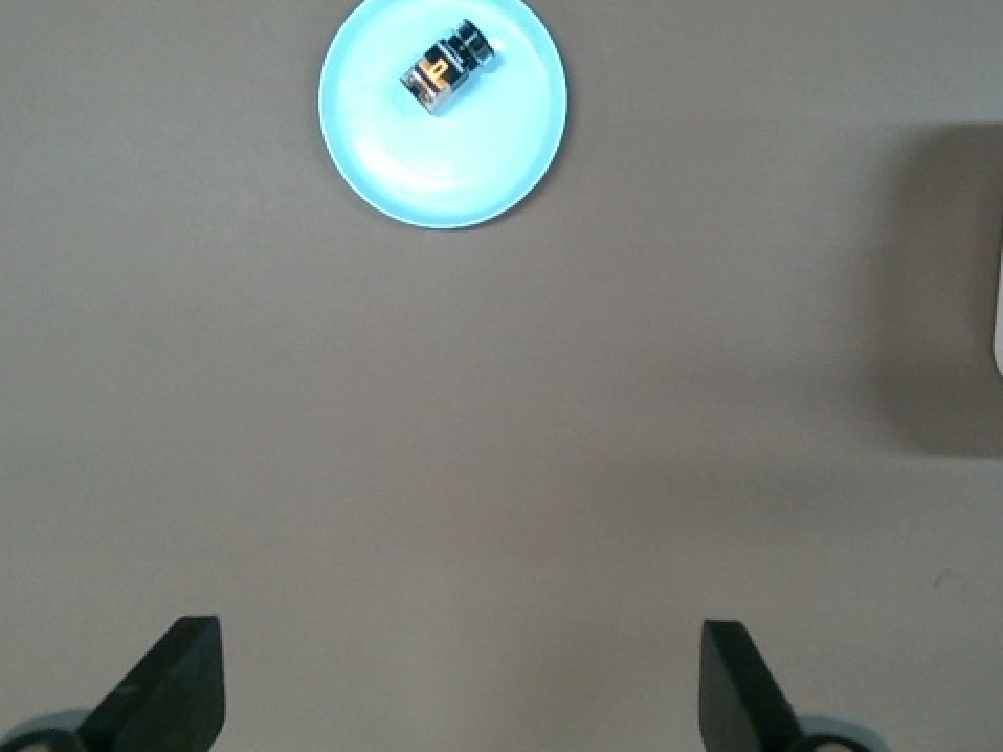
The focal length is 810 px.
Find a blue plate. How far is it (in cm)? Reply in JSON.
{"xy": [457, 166], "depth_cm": 62.4}
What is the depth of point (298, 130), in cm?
62.9
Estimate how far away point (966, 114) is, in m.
0.610
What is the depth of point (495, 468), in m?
0.659
